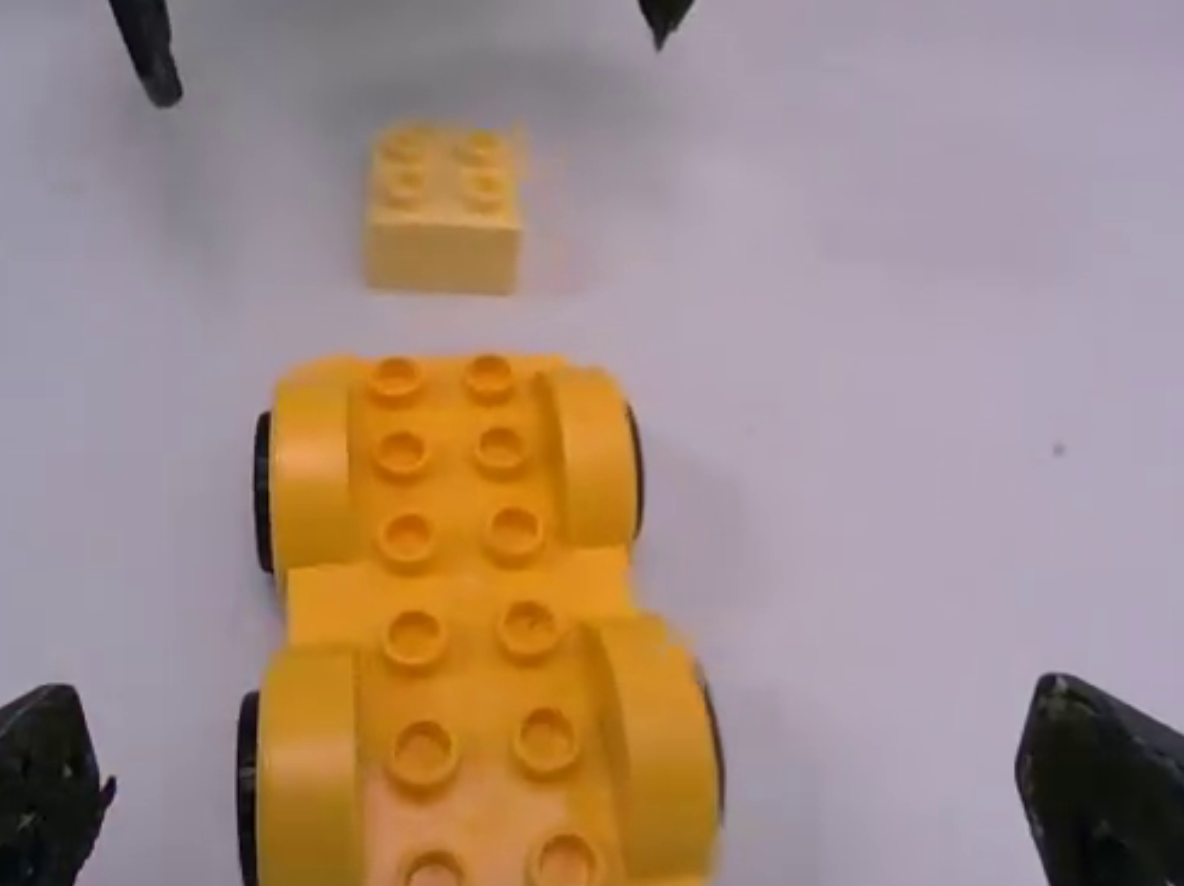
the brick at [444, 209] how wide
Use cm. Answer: 3.3 centimetres.
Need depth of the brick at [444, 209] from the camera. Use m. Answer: 0.200 metres.
